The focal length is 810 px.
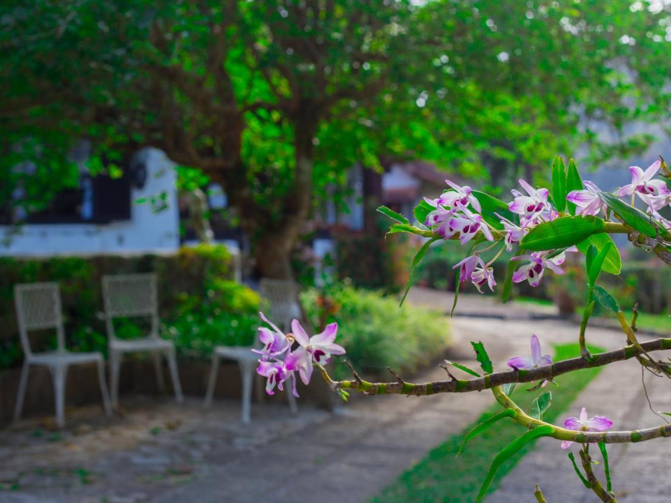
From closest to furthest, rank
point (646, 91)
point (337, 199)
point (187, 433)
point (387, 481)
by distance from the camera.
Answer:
point (387, 481) < point (187, 433) < point (646, 91) < point (337, 199)

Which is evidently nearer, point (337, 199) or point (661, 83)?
point (661, 83)

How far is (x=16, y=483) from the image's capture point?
475 cm

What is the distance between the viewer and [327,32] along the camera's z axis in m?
5.88

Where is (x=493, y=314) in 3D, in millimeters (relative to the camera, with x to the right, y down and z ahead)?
(2898, 1162, 14858)

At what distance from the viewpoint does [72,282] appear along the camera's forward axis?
7790mm

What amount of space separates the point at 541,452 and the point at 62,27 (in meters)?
3.84

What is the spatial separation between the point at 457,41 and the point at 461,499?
381cm

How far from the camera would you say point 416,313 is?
30.9ft

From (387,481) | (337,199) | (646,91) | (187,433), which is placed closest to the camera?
(387,481)

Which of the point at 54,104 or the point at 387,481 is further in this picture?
the point at 54,104

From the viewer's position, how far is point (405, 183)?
26.6 meters

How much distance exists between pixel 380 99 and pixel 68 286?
11.3 ft

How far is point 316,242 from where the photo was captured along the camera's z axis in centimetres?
1820

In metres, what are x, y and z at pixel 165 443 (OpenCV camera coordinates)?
(-1.21, 1.37, 5.78)

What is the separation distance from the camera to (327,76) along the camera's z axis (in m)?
7.32

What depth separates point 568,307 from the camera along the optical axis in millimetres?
15001

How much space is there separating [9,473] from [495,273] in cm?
1479

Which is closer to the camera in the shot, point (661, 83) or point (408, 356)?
point (661, 83)

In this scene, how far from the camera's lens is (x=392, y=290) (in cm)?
1165

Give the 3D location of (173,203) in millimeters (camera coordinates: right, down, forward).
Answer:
(-2398, -717, 11992)

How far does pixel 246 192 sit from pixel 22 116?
2.08 metres

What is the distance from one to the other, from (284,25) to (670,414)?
214 inches
